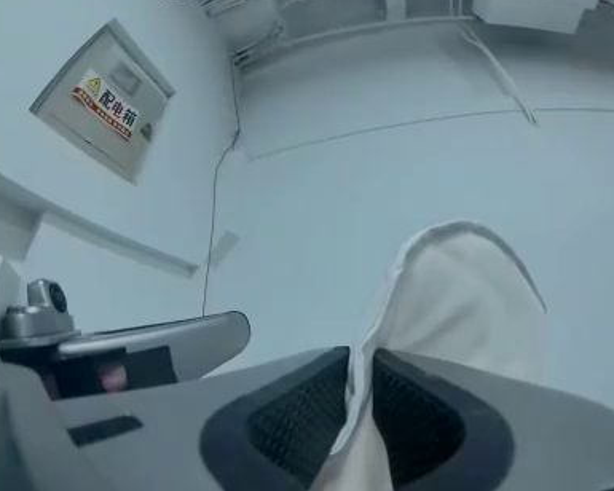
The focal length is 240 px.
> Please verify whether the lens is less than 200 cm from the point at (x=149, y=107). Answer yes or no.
Yes
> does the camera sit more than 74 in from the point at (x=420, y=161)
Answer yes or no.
No
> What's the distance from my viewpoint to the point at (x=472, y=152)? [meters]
0.873 m
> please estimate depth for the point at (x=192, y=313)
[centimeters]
100.8 cm
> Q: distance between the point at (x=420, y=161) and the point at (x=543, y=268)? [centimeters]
68.9 cm
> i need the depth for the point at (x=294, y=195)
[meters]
1.118 m
